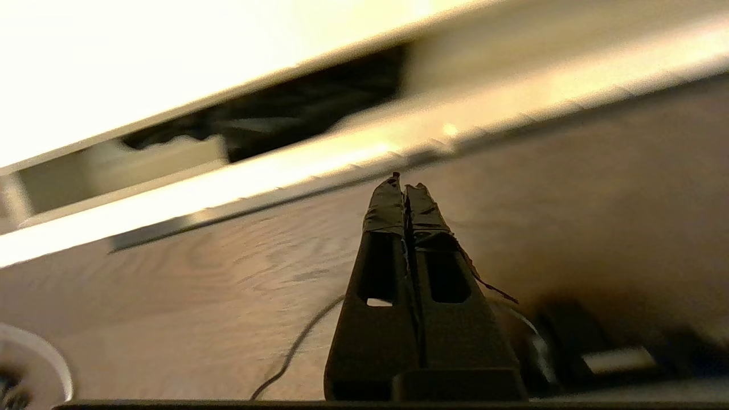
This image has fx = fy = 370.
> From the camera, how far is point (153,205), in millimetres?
approximately 203 millimetres
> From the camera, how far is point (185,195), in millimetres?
approximately 200 millimetres
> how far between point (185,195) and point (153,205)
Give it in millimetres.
approximately 21 millimetres
